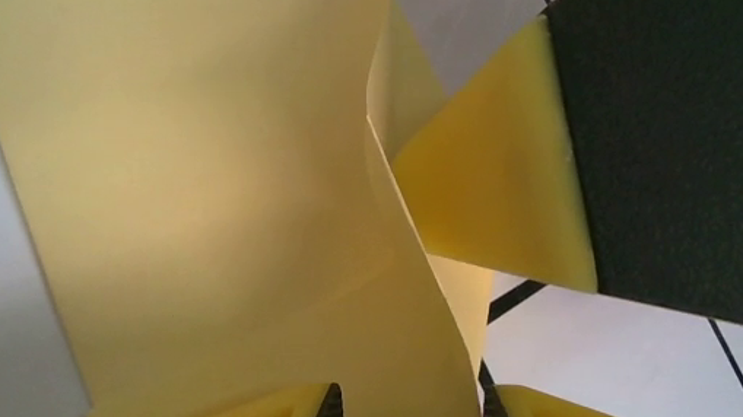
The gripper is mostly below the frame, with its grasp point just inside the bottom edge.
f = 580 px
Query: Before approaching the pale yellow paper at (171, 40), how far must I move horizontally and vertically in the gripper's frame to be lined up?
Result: Left: 4.8 cm; up: 5.0 cm
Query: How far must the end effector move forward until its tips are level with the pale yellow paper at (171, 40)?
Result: 4.6 cm
